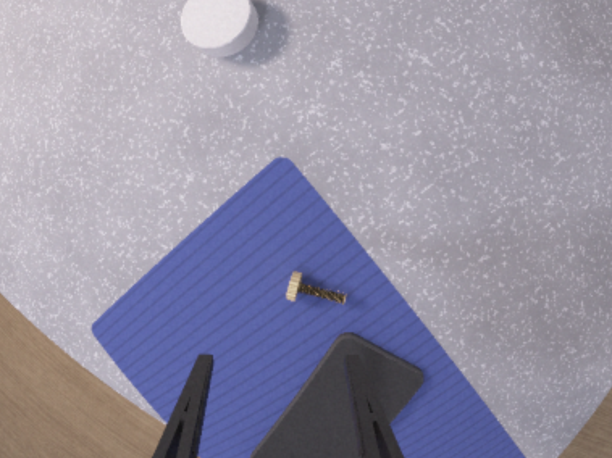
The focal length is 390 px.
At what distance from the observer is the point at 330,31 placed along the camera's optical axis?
23.4cm

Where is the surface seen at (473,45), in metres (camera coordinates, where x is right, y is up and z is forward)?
(0.115, 0.121, 0.224)

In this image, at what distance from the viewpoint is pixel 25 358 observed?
1.222 metres

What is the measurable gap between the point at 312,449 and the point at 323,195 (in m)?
0.193

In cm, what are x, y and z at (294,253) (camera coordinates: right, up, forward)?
(-0.7, -1.7, 25.6)

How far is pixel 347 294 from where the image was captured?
25.5cm

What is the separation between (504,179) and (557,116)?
0.207 feet

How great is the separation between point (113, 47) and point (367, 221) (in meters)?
0.234

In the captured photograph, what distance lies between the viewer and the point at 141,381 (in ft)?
0.939

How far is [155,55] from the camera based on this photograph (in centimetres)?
25.0

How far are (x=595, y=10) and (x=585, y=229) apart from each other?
17.0 cm

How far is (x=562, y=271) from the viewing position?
0.236m

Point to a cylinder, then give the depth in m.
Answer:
[220, 20], 0.221 m

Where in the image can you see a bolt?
(310, 289)

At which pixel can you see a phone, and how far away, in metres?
(323, 416), 0.261 metres

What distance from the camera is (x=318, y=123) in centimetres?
24.4

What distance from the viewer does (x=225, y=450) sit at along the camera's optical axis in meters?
0.285
